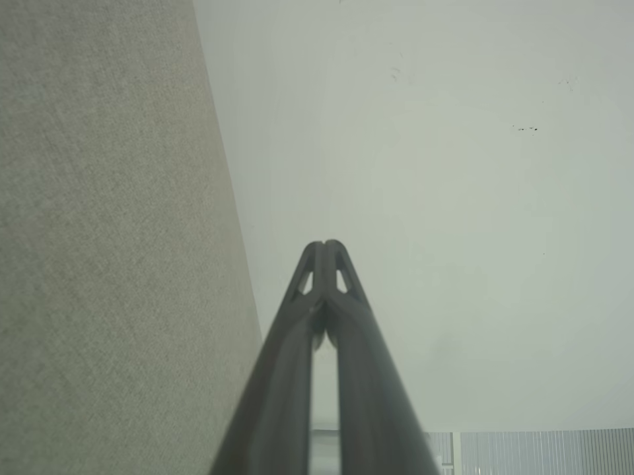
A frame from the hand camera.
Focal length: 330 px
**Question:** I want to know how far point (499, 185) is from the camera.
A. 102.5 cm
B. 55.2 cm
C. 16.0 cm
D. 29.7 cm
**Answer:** B

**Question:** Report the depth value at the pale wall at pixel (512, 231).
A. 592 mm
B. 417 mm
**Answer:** A

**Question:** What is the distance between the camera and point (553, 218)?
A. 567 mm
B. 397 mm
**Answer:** A

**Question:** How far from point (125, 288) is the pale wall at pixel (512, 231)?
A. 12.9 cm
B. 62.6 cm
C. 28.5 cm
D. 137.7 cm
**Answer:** B

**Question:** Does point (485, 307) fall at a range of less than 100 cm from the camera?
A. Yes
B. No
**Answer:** A

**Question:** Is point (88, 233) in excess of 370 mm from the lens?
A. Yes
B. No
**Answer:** B

